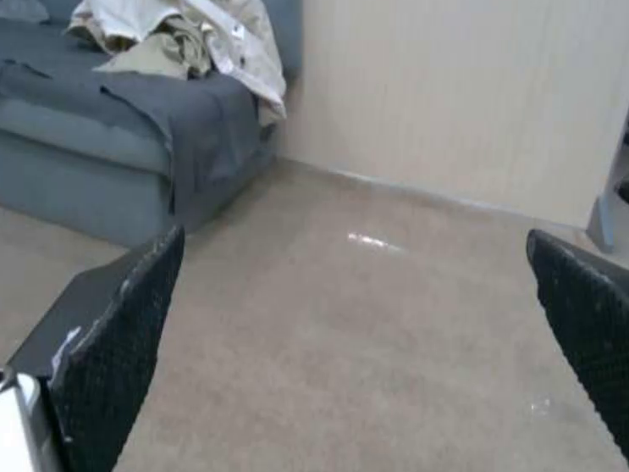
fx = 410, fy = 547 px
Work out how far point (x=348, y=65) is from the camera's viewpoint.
Approximately 140.0 cm.
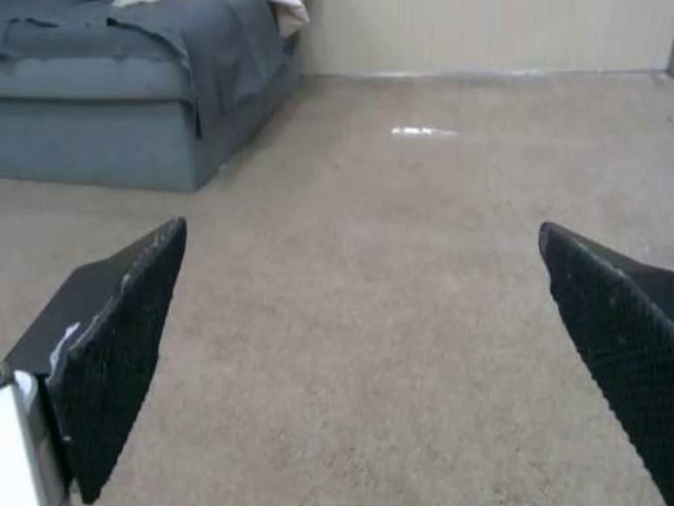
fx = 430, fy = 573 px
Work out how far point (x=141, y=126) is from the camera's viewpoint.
Approximately 86.9 cm.
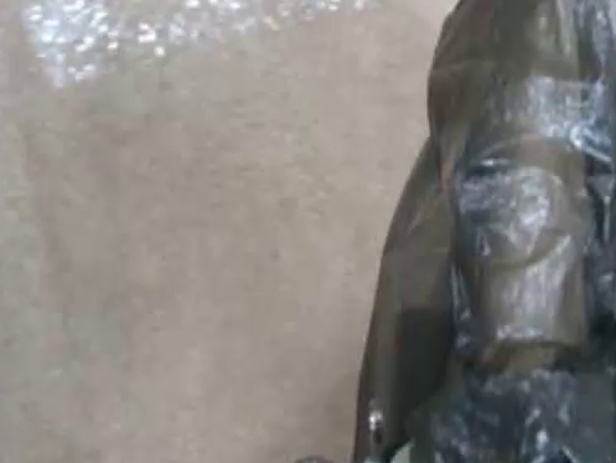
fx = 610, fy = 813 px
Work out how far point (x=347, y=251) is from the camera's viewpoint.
Approximately 45.7 cm.
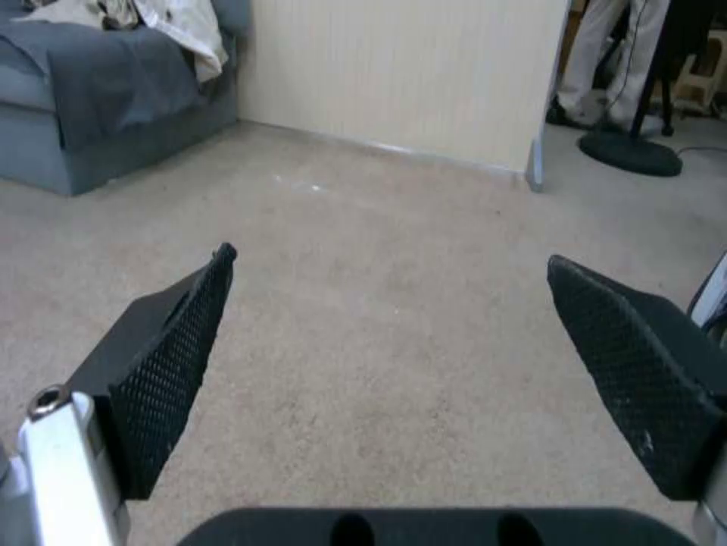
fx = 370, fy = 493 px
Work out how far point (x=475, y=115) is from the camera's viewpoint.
Approximately 122.2 cm.
